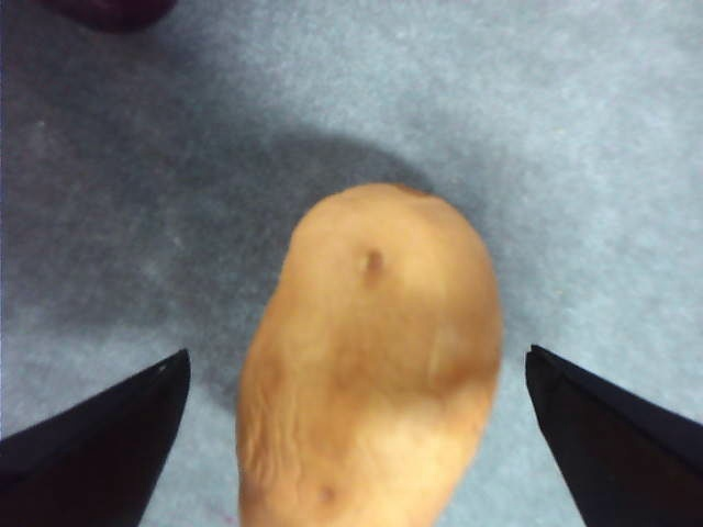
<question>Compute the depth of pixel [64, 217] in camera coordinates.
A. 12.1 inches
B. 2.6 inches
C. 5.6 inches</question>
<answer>C. 5.6 inches</answer>
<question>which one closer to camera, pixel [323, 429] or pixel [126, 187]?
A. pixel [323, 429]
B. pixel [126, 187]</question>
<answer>A. pixel [323, 429]</answer>
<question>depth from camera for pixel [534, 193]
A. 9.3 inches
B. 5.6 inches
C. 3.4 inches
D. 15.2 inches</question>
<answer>B. 5.6 inches</answer>
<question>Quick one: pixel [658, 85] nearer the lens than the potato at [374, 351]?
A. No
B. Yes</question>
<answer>A. No</answer>
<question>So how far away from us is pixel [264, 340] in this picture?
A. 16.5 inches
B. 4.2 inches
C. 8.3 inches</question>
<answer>B. 4.2 inches</answer>
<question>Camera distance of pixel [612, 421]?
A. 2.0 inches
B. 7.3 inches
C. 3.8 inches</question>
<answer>C. 3.8 inches</answer>
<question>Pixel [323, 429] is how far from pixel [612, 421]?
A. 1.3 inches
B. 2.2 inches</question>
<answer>B. 2.2 inches</answer>
